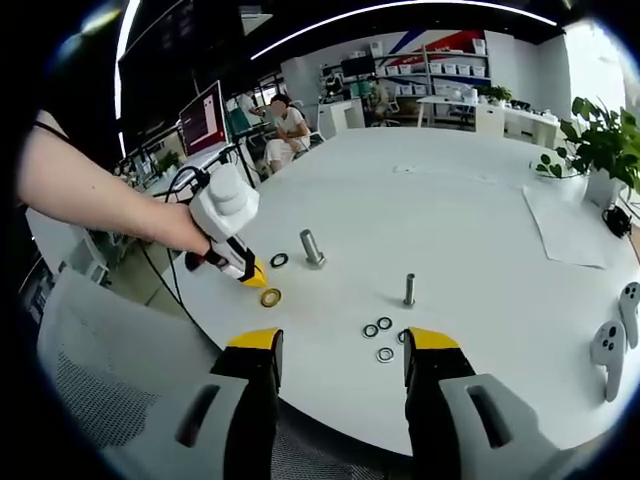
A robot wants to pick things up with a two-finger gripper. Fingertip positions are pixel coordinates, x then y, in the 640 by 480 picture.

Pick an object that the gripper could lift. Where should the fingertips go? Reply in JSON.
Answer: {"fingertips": [[304, 256], [316, 239]]}

